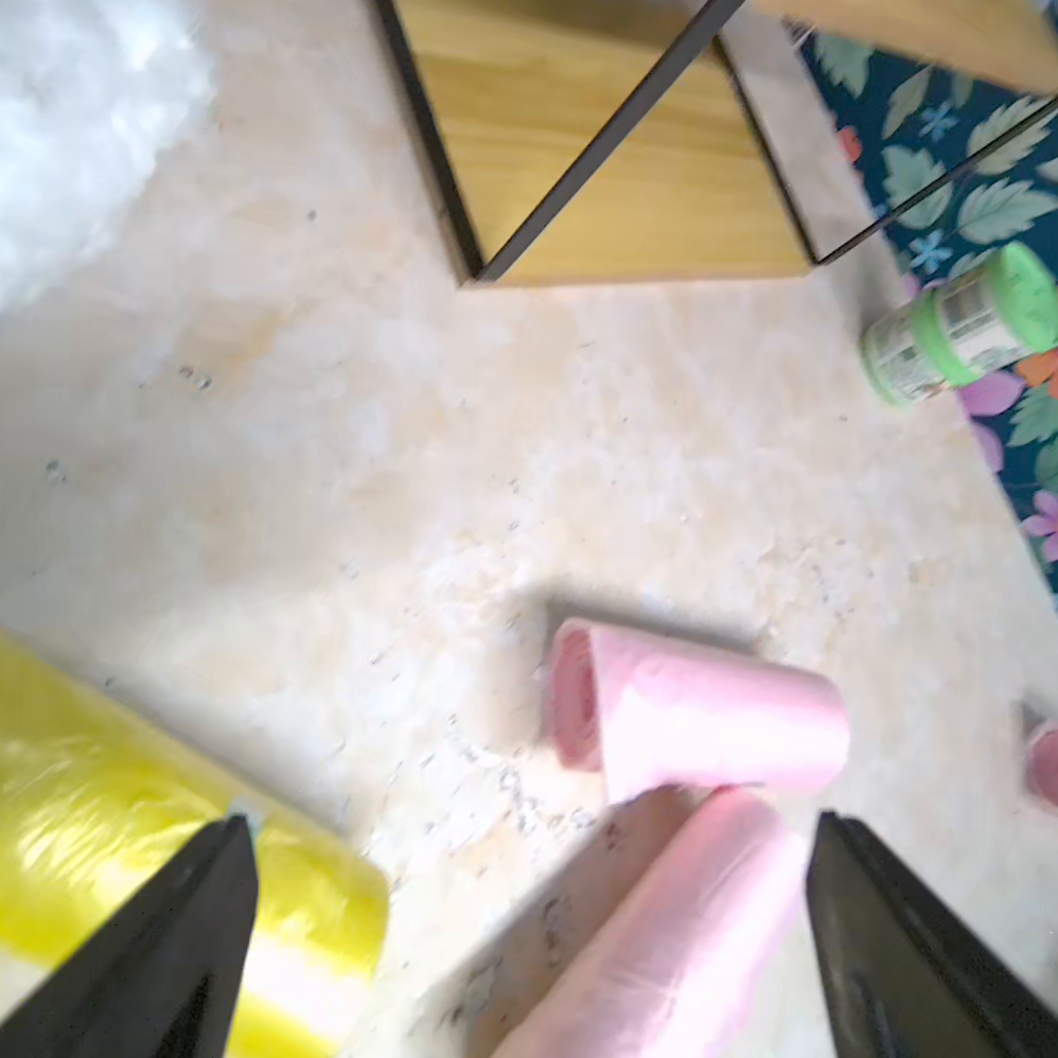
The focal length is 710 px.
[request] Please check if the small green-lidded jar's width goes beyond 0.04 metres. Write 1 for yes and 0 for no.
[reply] 1
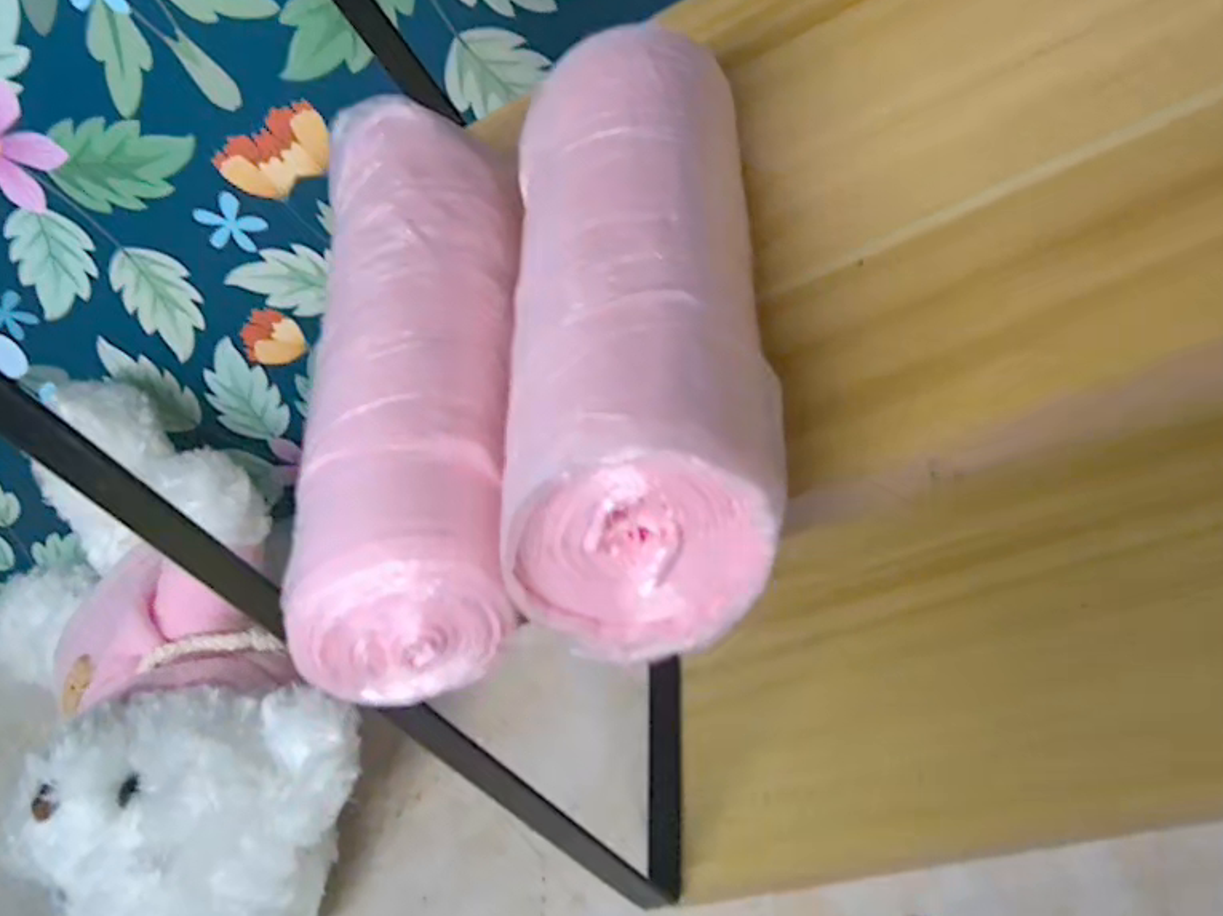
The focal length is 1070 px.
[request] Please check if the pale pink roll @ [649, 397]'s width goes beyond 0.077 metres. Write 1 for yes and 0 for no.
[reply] 0
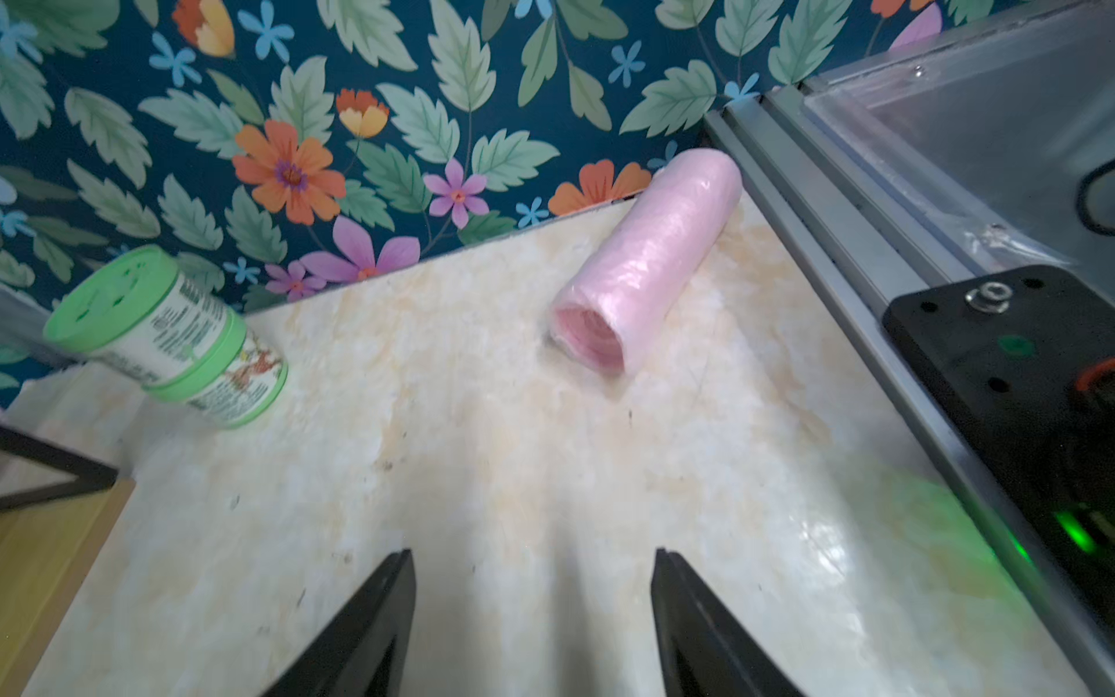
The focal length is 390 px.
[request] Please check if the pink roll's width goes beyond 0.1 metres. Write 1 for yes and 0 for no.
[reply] 0
